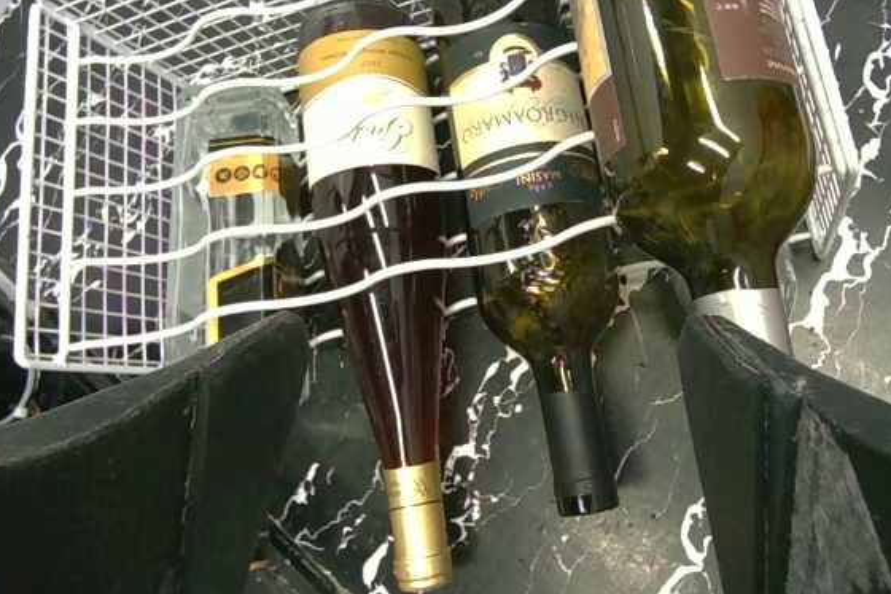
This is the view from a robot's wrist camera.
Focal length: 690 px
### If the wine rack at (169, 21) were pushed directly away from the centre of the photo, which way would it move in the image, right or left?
left

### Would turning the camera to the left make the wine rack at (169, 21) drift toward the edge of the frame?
no

